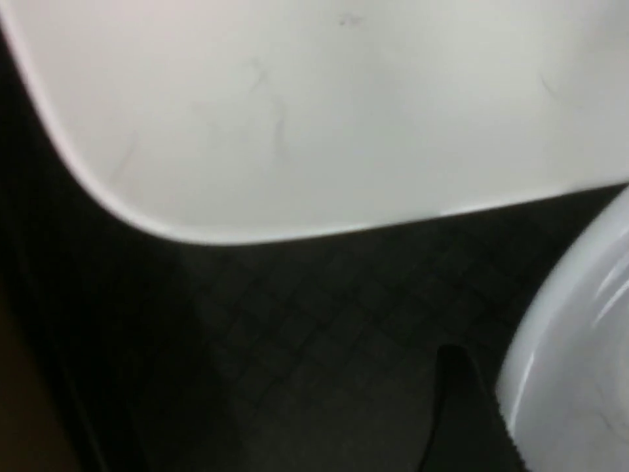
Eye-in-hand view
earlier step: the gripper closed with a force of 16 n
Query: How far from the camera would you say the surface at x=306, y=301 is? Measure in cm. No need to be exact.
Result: 16 cm
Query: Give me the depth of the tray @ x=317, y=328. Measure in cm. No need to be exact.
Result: 16 cm
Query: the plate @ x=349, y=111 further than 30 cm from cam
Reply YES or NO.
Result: NO
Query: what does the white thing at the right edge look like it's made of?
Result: it looks like glossy ceramic or smooth plastic.
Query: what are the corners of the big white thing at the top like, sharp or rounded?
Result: the corner you can see is rounded.
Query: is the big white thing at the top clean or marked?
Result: it has some faint scuffs and dark marks on it.
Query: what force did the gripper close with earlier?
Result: 16 n
